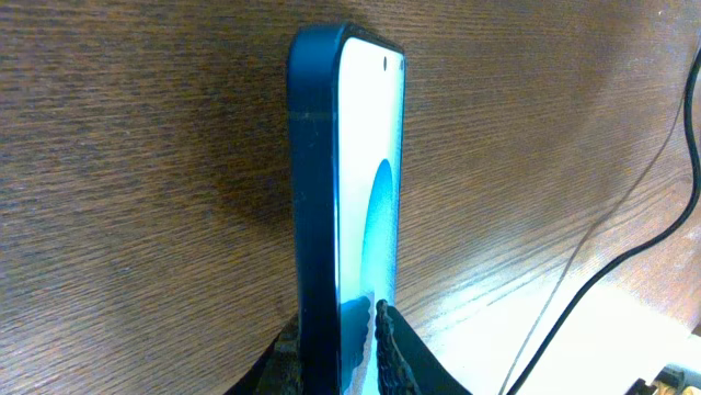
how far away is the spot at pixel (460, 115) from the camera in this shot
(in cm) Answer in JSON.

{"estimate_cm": 14.4}

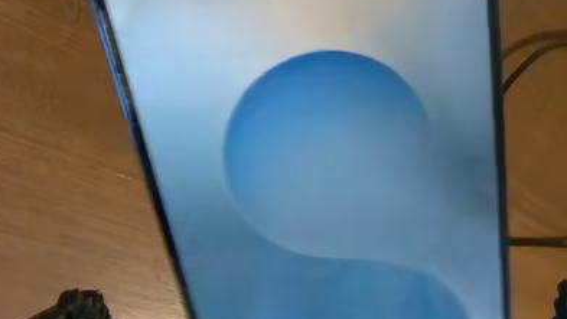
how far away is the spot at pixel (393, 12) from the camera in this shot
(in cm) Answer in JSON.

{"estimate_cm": 8.8}

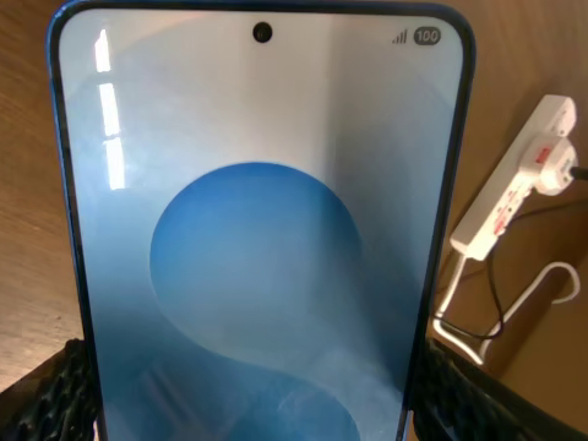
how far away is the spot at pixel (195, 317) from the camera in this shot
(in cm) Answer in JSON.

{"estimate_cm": 8.5}

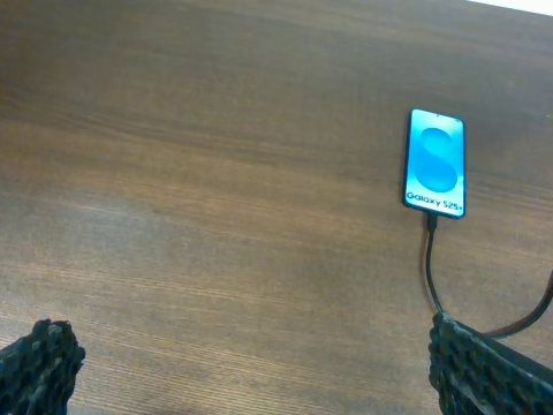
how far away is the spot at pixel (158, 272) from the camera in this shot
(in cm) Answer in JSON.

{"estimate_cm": 38.3}

